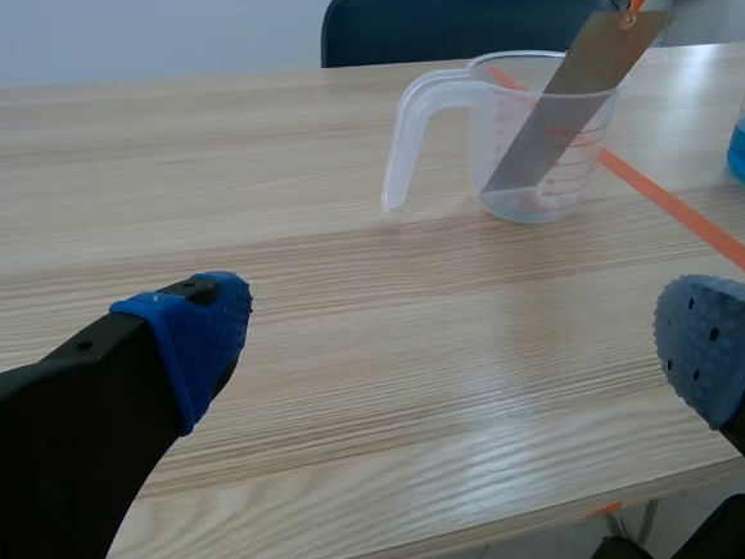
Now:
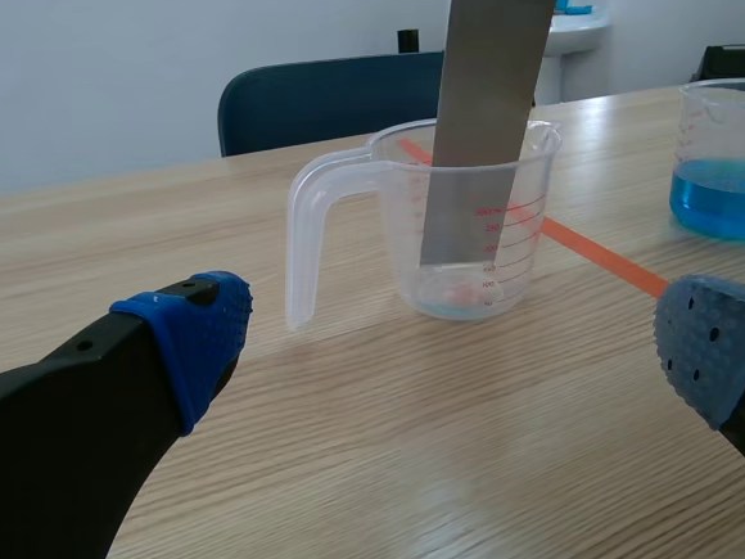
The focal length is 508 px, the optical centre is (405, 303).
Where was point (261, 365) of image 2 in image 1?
[360, 234]
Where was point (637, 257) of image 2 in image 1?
[683, 195]
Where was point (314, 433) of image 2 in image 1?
[398, 282]
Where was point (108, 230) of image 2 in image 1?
[231, 120]
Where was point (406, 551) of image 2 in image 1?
[458, 356]
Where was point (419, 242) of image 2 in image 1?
[497, 152]
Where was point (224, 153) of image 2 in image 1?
[324, 64]
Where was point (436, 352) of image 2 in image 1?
[496, 243]
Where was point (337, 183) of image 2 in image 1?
[439, 95]
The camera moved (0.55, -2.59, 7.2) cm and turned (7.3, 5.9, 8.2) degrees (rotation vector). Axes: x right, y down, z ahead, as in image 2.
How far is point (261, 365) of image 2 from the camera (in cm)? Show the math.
In image 1: (360, 234)
Lens distortion: small
With the camera's turn undone = (360, 234) rotated by (-7.3, -5.9, -8.2) degrees = (302, 309)
Shift in y = 309 - 365 = -56 px
Pixels from centre = 309 - 303 = 6 px
Depth = (focal length · move down - pixels from centre · move ahead) / shift = (508 · (-2.59) - 6 · 7.2) / (-56) = (-1315.72 - 43.2) / (-56) = -1358.92 / (-56) = 24.3 cm
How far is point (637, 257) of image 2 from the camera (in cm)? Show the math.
In image 1: (683, 195)
Lens distortion: small
With the camera's turn undone = (683, 195) rotated by (-7.3, -5.9, -8.2) degrees = (601, 232)
Shift in x = 601 - 637 = -36 px
Pixels from centre = 601 - 405 = 196 px
Depth = (focal length · move right - pixels from centre · move ahead) / shift = (508 · 0.55 - 196 · 7.2) / (-36) = (279.4 - 1411.2) / (-36) = -1131.8 / (-36) = 31.4 cm
